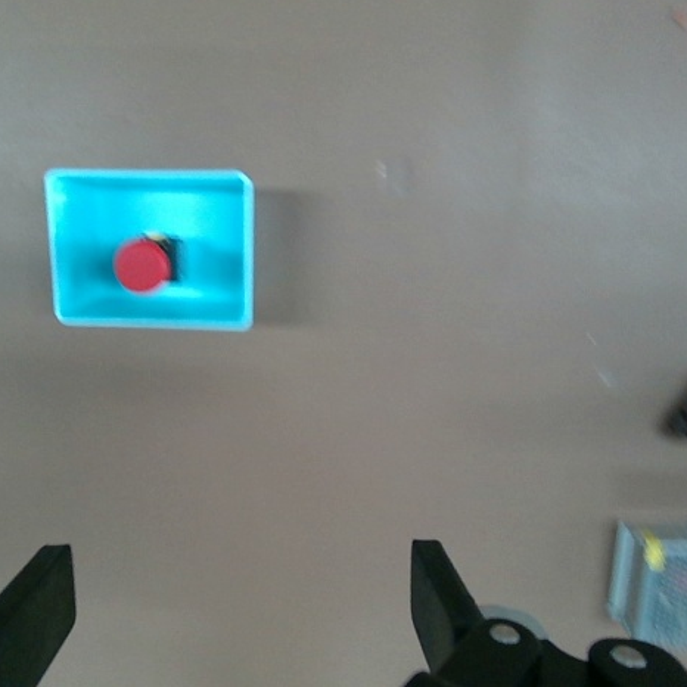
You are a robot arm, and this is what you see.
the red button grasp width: 0.038 m.
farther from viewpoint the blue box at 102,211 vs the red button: The blue box.
